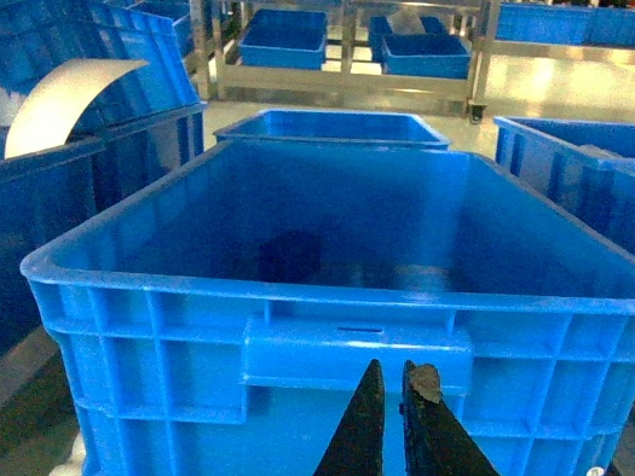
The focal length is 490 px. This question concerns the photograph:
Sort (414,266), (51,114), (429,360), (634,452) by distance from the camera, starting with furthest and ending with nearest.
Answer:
(414,266), (51,114), (634,452), (429,360)

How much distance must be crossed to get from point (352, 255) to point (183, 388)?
408mm

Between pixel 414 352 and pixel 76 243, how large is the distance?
18.1 centimetres

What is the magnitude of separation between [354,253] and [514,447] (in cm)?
40.2

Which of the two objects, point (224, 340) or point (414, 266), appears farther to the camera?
point (414, 266)

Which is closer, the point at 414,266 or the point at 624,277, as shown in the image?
the point at 624,277

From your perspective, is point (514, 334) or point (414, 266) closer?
point (514, 334)

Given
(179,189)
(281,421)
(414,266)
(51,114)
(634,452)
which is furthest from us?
(414,266)

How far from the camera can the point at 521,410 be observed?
0.233 m

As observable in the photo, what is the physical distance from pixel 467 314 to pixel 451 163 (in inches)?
15.78

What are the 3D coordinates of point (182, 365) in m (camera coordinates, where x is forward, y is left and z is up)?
(0.236, 0.065, -0.062)

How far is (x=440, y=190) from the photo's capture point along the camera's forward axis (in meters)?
0.593

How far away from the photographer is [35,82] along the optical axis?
24.79 inches

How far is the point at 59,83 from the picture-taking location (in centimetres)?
56.9

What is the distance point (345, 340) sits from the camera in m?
0.209

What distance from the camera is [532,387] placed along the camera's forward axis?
0.227m

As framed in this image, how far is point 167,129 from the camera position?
0.834 m

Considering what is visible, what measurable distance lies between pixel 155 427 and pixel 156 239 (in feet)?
0.494

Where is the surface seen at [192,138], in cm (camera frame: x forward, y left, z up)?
(94.9, 23.2, 18.6)

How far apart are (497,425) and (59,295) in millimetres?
220

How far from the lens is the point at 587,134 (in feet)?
3.180

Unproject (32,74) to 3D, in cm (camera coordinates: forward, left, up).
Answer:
(62.6, 34.2, 19.6)

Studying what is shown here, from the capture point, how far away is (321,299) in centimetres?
20.8
